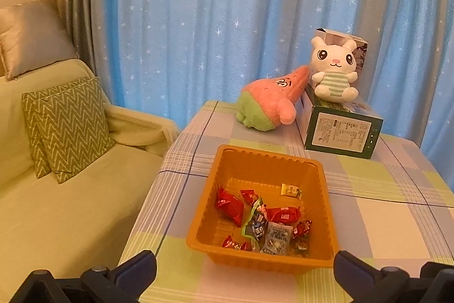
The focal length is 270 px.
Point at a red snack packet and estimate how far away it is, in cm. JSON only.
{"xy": [227, 202], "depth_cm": 45.6}
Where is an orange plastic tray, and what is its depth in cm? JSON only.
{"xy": [239, 169], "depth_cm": 56.5}
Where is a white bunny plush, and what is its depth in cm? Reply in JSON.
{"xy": [334, 63], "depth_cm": 62.4}
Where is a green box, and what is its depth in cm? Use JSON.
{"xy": [332, 127], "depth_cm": 67.8}
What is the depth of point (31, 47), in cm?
82.5
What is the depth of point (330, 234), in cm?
39.5
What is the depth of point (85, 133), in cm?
104.7
